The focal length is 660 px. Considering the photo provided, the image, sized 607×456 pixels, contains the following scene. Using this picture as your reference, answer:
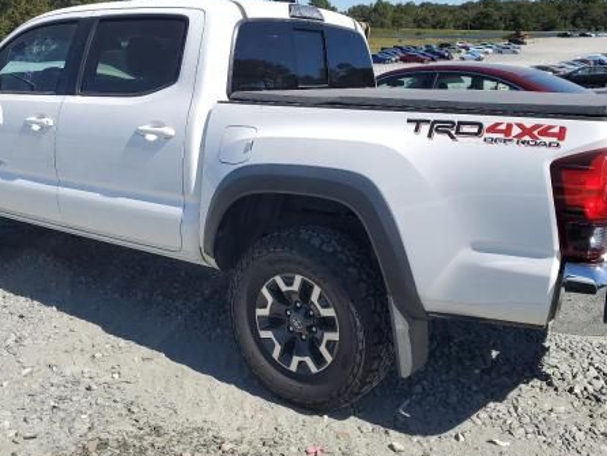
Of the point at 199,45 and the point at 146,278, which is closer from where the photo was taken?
the point at 199,45

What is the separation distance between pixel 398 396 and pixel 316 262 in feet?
3.04

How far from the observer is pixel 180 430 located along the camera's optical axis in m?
3.13

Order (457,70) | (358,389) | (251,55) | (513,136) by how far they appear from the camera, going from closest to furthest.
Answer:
(513,136)
(358,389)
(251,55)
(457,70)

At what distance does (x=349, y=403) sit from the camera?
3151 mm

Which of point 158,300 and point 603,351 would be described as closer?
point 603,351

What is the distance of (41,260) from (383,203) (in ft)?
11.4

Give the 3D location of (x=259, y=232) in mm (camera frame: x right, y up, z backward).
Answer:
(-237, -21, -3531)

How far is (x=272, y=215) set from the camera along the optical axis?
345 cm

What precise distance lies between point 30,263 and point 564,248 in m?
4.13

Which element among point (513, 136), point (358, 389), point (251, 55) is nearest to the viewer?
point (513, 136)

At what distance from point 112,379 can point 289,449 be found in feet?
3.72

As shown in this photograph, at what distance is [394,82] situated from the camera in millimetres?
9275

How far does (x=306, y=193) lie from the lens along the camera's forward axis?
301 cm

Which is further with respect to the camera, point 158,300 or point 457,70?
point 457,70

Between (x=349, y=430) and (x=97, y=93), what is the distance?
93.6 inches

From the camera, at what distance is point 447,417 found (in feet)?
10.8

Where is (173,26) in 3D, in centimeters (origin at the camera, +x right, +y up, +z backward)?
(-73, 113, -362)

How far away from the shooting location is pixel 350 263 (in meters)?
3.02

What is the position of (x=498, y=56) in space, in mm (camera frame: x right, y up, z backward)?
(20764, 18249, -69831)

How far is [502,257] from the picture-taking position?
103 inches

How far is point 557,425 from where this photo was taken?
10.4 ft

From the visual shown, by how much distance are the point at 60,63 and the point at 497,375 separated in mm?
3228
